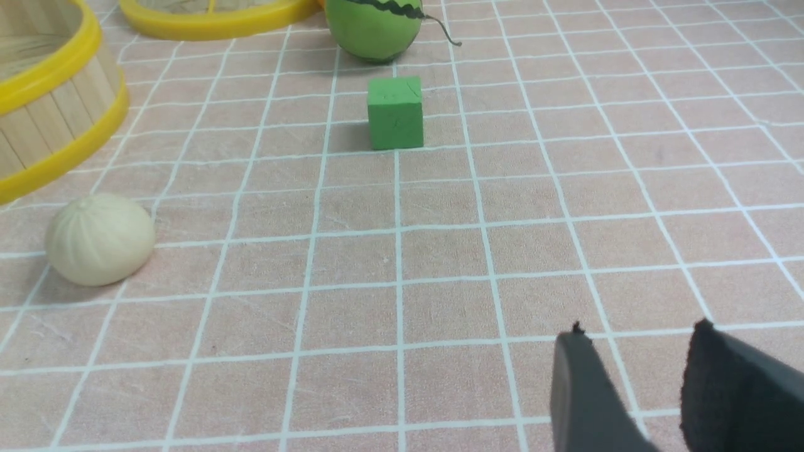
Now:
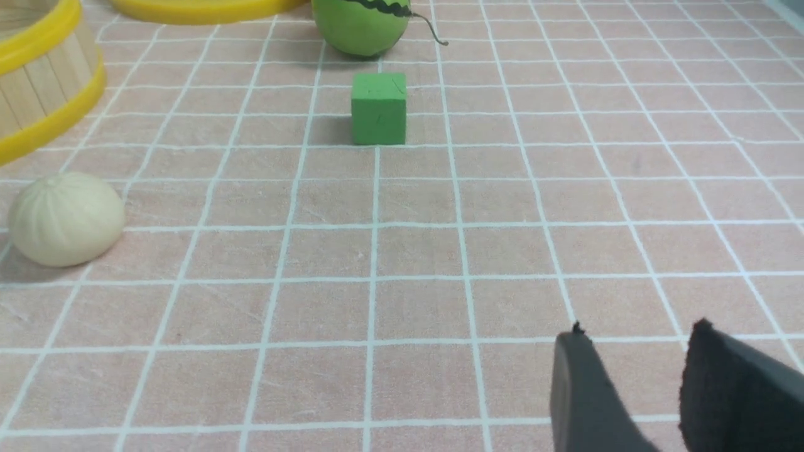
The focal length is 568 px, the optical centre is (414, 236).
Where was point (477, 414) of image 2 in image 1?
[511, 414]
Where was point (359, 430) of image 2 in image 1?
[394, 434]
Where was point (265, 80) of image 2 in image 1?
[282, 91]
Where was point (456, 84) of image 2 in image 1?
[472, 83]
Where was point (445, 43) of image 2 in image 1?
[458, 43]
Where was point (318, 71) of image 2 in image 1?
[333, 79]
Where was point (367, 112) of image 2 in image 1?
[383, 117]
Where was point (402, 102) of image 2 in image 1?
[418, 105]
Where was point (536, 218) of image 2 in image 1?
[560, 214]
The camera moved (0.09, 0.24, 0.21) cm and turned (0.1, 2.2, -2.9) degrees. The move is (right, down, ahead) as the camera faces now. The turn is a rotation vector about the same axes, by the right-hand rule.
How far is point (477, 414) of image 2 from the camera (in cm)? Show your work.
In image 1: (511, 414)
Lens distortion: small
With the camera's turn undone = (511, 414) rotated by (-0.1, -2.2, 2.9) degrees = (480, 418)
Parallax in y = 418 - 414 = 4 px, too small to triangulate
Depth by eye: about 24.0 cm
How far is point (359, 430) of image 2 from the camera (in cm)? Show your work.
In image 1: (394, 434)
Lens distortion: small
With the camera's turn undone = (394, 434) rotated by (-0.1, -2.2, 2.9) degrees = (362, 434)
Parallax in y = 434 - 430 = 4 px, too small to triangulate
Depth by eye: about 23.4 cm
